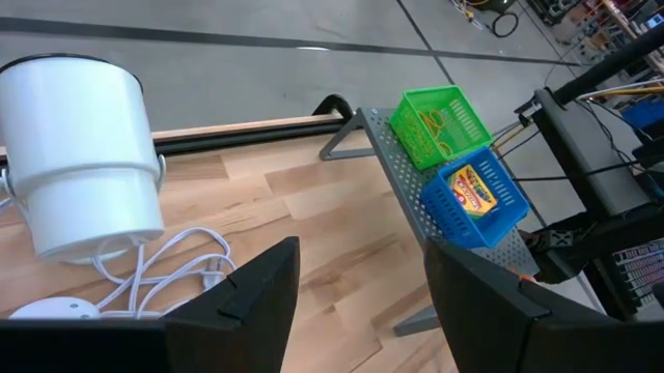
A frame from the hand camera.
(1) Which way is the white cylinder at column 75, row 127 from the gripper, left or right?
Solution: The white cylinder at column 75, row 127? left.
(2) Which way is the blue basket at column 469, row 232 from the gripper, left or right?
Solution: The blue basket at column 469, row 232? right.
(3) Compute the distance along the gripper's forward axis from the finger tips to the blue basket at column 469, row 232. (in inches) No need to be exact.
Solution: Approx. 11 inches.
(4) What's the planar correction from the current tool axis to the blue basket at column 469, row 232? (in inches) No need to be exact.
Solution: Move 6 inches right and 5 inches down.
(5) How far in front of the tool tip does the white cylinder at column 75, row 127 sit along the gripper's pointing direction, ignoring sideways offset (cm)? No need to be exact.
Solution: 16 centimetres forward.
